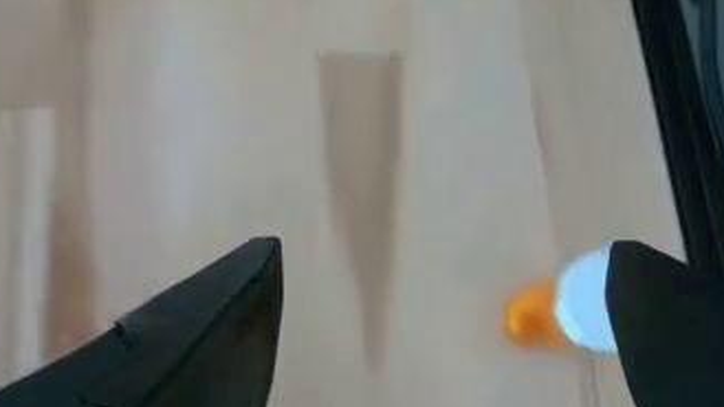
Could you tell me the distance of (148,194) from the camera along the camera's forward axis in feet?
0.833

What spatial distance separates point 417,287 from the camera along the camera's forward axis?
25.8cm

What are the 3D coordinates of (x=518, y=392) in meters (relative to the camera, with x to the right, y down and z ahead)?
(0.055, 0.066, 0.254)

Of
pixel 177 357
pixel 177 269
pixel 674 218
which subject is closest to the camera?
pixel 177 357

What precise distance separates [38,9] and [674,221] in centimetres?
25.6

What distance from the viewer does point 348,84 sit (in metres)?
0.272

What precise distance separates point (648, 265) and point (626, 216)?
0.191 metres

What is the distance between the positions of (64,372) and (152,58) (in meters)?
0.217

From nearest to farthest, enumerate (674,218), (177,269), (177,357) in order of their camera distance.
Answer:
(177,357)
(177,269)
(674,218)

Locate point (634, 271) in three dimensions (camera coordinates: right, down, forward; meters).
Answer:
(0.037, 0.009, 0.096)

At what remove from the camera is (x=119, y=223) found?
0.251 meters

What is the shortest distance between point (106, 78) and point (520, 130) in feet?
0.516

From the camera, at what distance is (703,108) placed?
0.935 feet

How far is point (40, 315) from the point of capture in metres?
0.241

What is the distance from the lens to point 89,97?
0.259 meters

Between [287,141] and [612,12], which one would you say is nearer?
[287,141]

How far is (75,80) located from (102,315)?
8.5 cm

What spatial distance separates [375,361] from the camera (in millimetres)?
251

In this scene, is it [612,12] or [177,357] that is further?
[612,12]

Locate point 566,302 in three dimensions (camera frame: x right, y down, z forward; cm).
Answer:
(5.7, 2.7, 19.8)

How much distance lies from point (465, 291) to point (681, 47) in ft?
0.464

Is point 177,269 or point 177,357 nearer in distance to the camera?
point 177,357

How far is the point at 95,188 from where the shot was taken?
25.2cm
